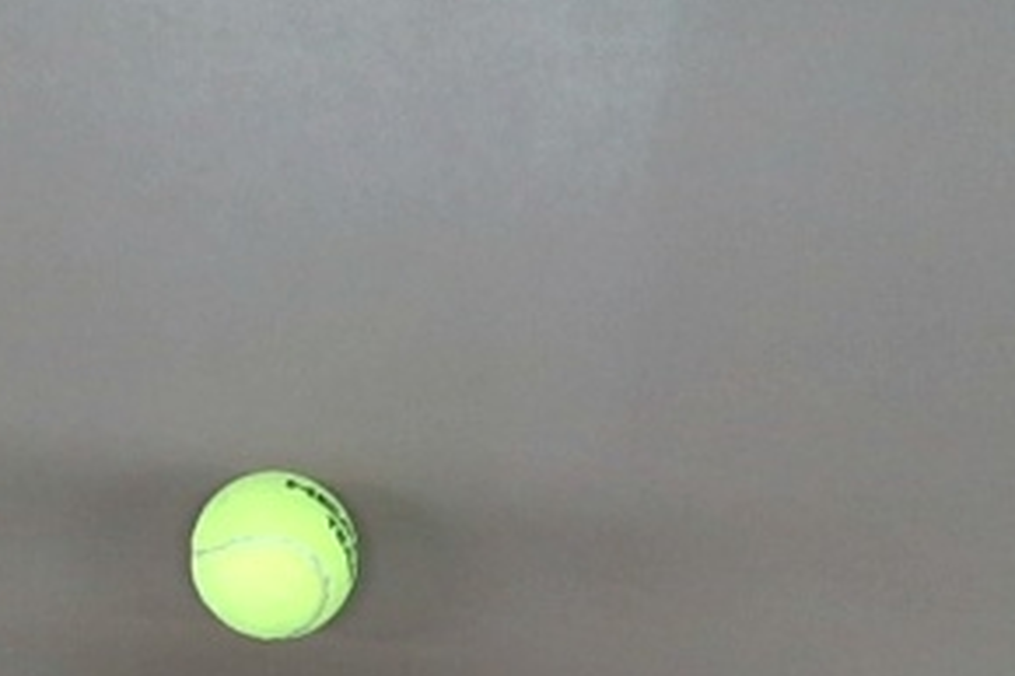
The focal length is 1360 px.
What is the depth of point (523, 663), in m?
0.578
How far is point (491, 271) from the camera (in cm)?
55.2
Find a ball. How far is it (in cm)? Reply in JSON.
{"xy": [278, 541], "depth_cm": 49.9}
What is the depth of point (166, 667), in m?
0.580
